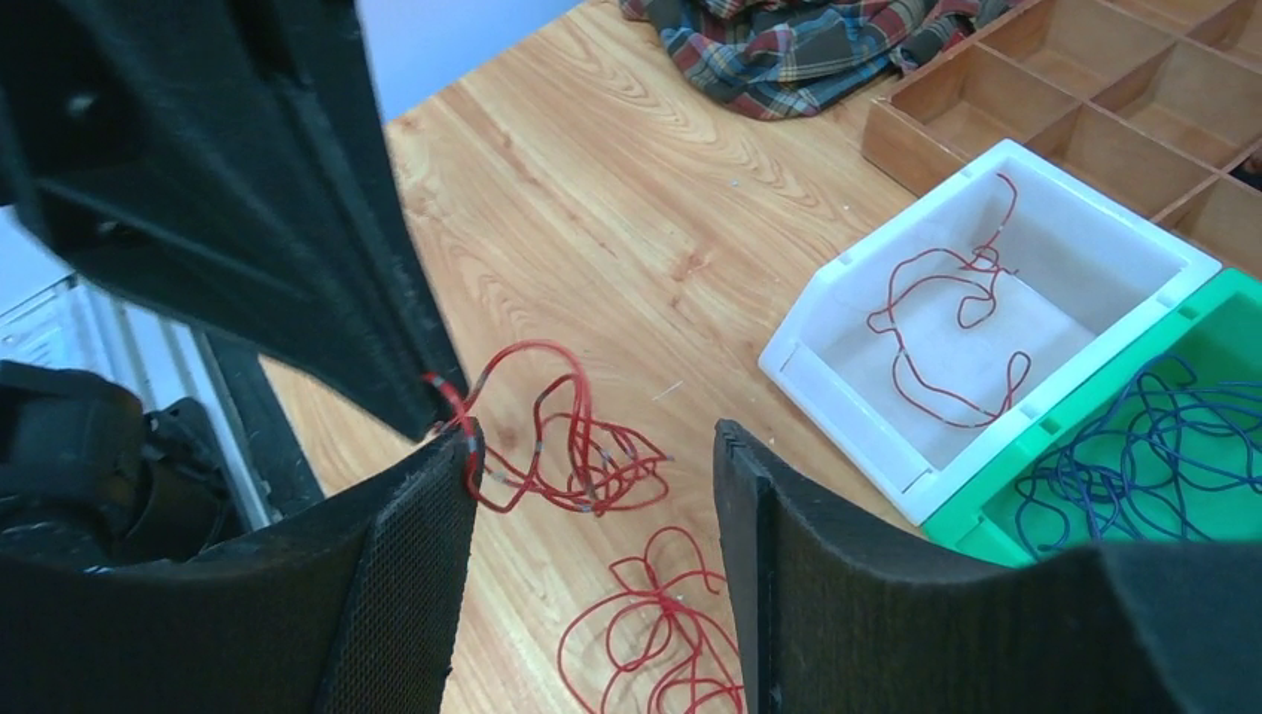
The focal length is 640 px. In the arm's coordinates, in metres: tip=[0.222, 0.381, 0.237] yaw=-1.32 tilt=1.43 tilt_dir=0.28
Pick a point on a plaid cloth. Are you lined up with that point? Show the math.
Plaid cloth: at (777, 55)
Spot straight below the gripper: (683, 613)
Error right in the image ≈ 0.094 m
Error up in the image ≈ 0.397 m
Image right, in the arm's axes = (cos(yaw), sin(yaw)) = (cos(-1.32), sin(-1.32)) = (0.248, -0.969)
Image up, in the arm's axes = (-sin(yaw), cos(yaw)) = (0.969, 0.248)
Move = error right · image right + error up · image up = 0.094 · (0.248, -0.969) + 0.397 · (0.969, 0.248) = (0.408, 0.007) m
Target = tip + move = (0.222, 0.381) + (0.408, 0.007) = (0.630, 0.388) m
Length of the move = √(0.408² + 0.007²) = 0.408 m
Lined up (within 0.02 m)? 0.408 ≥ 0.02, so no
